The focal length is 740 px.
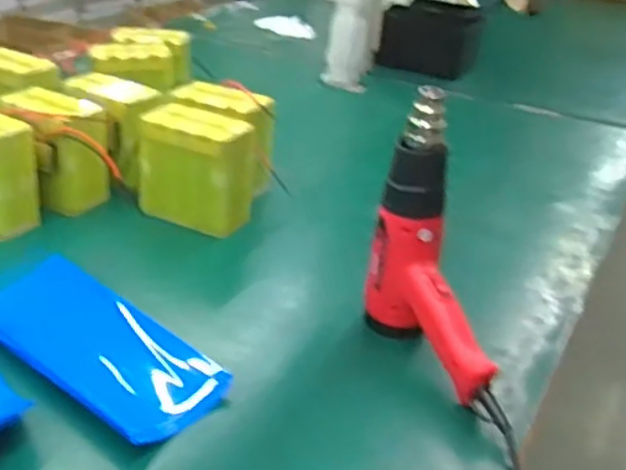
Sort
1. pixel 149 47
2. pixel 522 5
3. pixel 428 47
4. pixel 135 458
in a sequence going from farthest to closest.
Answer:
pixel 522 5
pixel 428 47
pixel 149 47
pixel 135 458

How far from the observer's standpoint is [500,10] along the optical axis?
8.439 ft

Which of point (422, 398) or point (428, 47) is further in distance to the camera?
point (428, 47)

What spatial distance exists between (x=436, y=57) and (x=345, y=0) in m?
0.417

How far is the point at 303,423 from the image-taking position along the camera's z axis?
693 millimetres

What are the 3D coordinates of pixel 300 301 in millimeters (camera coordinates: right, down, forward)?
(-17, 80, 903)

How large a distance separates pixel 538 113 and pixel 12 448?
1195mm

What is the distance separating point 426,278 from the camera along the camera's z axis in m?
0.766

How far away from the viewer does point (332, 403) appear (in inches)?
28.84

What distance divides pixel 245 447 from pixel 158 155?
17.61 inches

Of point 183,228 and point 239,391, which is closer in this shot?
point 239,391

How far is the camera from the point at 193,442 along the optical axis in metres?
0.668

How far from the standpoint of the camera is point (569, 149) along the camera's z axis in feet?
4.884

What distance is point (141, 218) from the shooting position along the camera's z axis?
995 millimetres

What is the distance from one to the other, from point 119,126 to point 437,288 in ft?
1.693

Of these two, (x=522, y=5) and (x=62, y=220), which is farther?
(x=522, y=5)

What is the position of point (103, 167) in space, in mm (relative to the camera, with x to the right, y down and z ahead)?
(-284, -91, 979)

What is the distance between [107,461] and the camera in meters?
0.643

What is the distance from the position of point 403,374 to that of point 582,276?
12.53 inches

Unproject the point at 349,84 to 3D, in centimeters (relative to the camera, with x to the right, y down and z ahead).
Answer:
(7.5, -31.6, 156.1)

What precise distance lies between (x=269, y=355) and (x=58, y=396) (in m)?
0.221

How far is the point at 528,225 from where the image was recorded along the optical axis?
1.175 meters

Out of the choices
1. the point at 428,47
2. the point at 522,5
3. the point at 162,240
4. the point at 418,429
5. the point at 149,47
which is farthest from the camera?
the point at 522,5
